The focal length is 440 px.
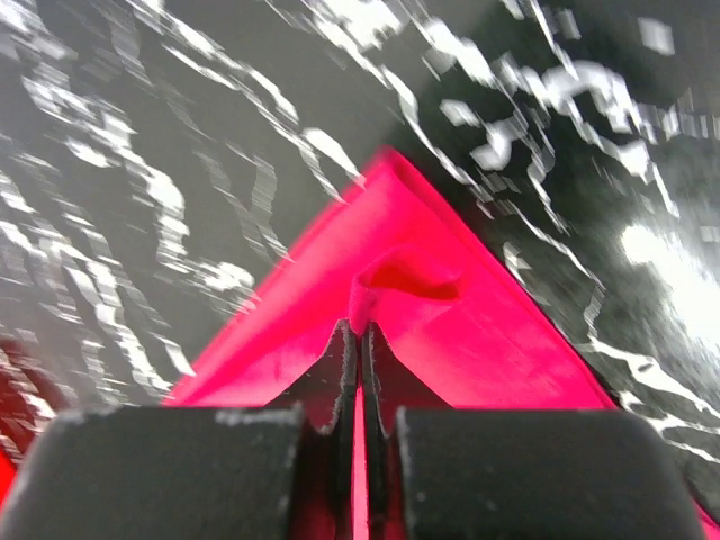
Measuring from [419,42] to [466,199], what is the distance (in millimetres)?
67

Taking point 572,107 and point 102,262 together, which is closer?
point 572,107

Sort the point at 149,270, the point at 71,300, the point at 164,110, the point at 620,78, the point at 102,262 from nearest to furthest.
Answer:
the point at 620,78, the point at 164,110, the point at 149,270, the point at 102,262, the point at 71,300

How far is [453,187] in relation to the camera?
0.188 metres

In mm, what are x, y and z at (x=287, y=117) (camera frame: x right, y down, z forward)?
(-38, -77, 215)

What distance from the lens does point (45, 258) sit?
1.171 feet

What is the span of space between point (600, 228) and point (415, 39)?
105 mm

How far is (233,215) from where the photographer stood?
9.82 inches

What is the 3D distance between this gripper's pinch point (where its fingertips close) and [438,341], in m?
0.072

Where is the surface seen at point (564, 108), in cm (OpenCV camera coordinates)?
(7.3, -6.1, 16.1)

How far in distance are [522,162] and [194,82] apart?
6.96 inches

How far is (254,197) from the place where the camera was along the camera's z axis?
23.9 centimetres

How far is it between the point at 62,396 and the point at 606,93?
1.595 ft

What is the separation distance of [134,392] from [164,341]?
0.240ft

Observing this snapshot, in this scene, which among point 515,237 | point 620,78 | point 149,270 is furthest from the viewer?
point 149,270

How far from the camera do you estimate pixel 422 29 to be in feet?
0.576

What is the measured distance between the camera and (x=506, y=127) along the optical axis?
0.172 metres

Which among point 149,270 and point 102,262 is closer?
point 149,270

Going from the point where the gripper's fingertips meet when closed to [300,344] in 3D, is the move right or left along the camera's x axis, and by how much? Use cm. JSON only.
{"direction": "left", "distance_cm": 3.5}

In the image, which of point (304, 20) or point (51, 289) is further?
point (51, 289)

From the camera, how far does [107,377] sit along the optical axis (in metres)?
0.364

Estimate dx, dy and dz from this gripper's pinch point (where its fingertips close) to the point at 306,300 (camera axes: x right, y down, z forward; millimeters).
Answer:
(-30, -5, 90)

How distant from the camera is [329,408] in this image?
7.8 cm

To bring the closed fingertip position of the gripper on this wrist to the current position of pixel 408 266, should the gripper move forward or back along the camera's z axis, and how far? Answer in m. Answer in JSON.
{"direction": "forward", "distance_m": 0.053}

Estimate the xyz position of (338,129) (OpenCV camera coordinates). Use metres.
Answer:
(-0.012, -0.067, 0.205)

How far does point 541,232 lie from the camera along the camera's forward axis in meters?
0.177

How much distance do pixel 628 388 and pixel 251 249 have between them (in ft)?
0.644
